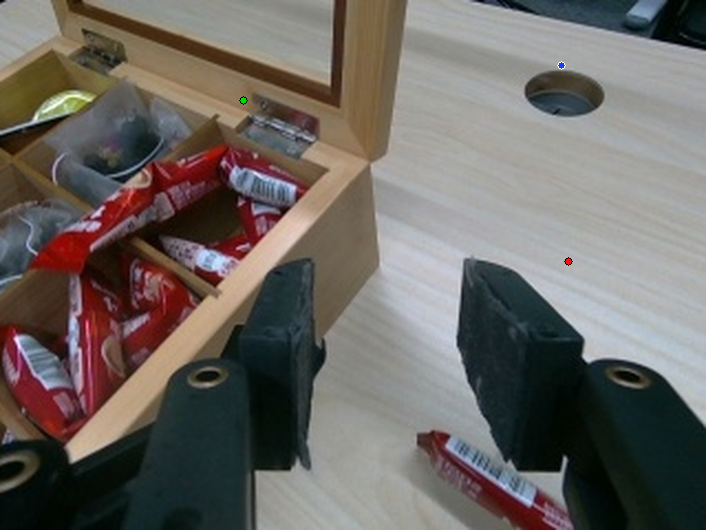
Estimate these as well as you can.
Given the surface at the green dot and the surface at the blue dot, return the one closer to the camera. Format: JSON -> {"answer": "surface at the green dot"}
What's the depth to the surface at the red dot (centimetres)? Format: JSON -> {"answer_cm": 24.6}
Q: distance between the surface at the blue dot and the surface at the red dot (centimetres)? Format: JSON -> {"answer_cm": 17.2}
